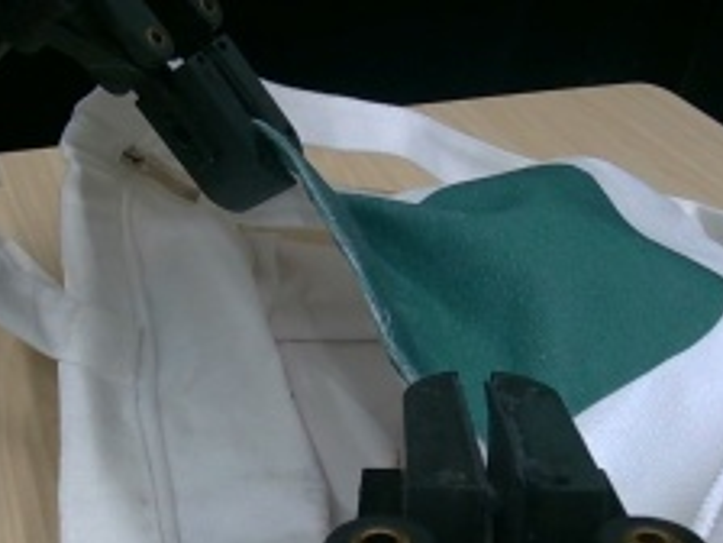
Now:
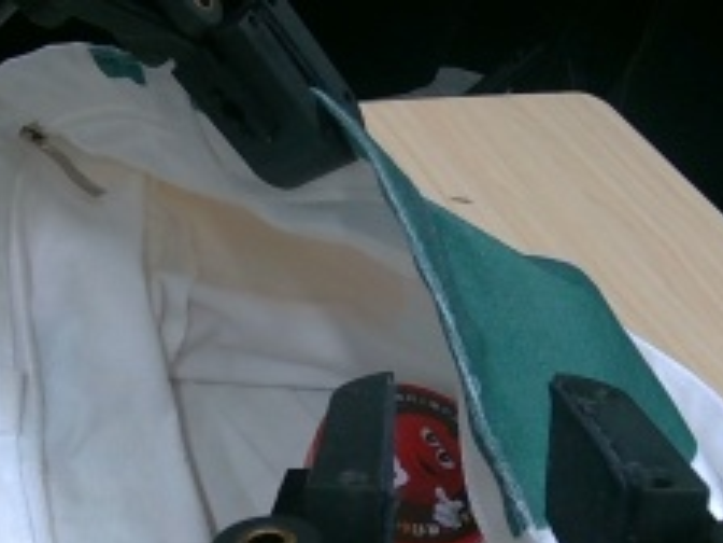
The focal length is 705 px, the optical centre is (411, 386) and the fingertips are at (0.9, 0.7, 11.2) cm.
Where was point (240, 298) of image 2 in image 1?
[327, 252]
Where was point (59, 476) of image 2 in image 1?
[171, 412]
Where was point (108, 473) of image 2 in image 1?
[217, 410]
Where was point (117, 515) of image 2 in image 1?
[227, 445]
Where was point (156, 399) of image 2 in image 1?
[259, 344]
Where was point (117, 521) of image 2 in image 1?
[227, 451]
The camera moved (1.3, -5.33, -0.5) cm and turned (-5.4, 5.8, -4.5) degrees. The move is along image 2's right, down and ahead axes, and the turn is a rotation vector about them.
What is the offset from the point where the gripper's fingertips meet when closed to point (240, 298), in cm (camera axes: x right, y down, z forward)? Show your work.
In image 1: (327, 252)
Lens distortion: small
Corrected for the turn = (327, 252) rotated by (5.4, -5.8, 4.5) degrees = (265, 169)
Shift in y = 169 − 298 = -129 px
Pixels from centre = 169 − 386 = -217 px
Depth = (focal length × move down − pixels from centre × move ahead) ÷ shift = (705 × (-5.33) − (-217) × (-0.5)) ÷ (-129) = (-3757.65 − 108.5) ÷ (-129) = -3866.15 ÷ (-129) = 30.0 cm
Right of the camera = (x − centre x) × depth ÷ focal length = (240 − 411) × 30.0 ÷ 705 = -7.3 cm
Down from the camera = (y − centre y) × depth ÷ focal length = (298 − 386) × 30.0 ÷ 705 = -3.7 cm
From the fingertips = (right, down, depth) − fingertips = (-7.3, -3.7, 30.0) − (0.9, 0.7, 11.2) = (-8.2, -4.4, 18.8) cm
Is that point where the fingertips would close? no
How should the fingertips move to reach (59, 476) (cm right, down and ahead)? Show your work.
In image 1: (171, 412)
Lens distortion: small
Corrected for the turn = (171, 412) rotated by (5.4, -5.8, 4.5) degrees = (89, 323)
Shift in y = 323 − 476 = -153 px
Pixels from centre = 323 − 386 = -63 px
Depth = (focal length × move down − pixels from centre × move ahead) ÷ shift = (705 × (-5.33) − (-63) × (-0.5)) ÷ (-153) = (-3757.65 − 31.5) ÷ (-153) = -3789.15 ÷ (-153) = 24.8 cm
Right of the camera = (x − centre x) × depth ÷ focal length = (59 − 411) × 24.8 ÷ 705 = -12.4 cm
Down from the camera = (y − centre y) × depth ÷ focal length = (476 − 386) × 24.8 ÷ 705 = 3.2 cm
From the fingertips = (right, down, depth) − fingertips = (-12.4, 3.2, 24.8) − (0.9, 0.7, 11.2) = (-13.3, 2.5, 13.6) cm
Is that point where the fingertips would close? no
